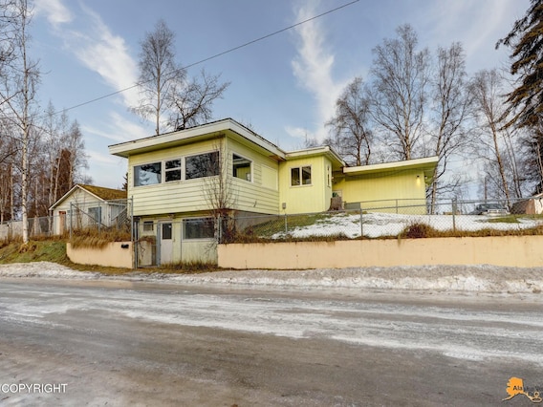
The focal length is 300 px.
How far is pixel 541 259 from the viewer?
824cm

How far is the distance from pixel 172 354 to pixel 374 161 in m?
28.5

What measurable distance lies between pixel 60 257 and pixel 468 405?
18059 mm

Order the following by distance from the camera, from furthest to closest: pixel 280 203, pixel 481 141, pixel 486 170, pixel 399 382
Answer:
1. pixel 486 170
2. pixel 481 141
3. pixel 280 203
4. pixel 399 382

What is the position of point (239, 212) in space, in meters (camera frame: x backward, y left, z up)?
(-13.14, 1.41, -0.40)

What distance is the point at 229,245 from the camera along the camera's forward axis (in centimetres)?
1137

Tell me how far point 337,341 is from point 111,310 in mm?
4494

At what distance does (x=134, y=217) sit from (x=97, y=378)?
13.0 metres

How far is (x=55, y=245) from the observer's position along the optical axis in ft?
55.8

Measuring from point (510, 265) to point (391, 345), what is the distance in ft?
23.0

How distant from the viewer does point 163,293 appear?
25.6ft

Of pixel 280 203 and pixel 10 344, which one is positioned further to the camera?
pixel 280 203

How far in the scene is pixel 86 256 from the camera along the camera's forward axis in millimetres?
14313

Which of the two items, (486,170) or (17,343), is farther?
(486,170)

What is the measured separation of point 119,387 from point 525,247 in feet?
33.3

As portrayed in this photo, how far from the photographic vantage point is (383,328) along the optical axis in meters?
4.36

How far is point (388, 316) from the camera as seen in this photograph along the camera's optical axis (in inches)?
197

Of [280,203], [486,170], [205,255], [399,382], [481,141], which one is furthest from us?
[486,170]

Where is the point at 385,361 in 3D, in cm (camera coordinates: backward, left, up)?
(-319, -121, -168)

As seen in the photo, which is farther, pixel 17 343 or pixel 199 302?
pixel 199 302

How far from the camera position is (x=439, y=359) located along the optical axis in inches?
127

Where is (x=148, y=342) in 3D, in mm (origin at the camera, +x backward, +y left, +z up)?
(-3953, 1626, -1841)

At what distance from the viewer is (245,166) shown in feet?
47.6
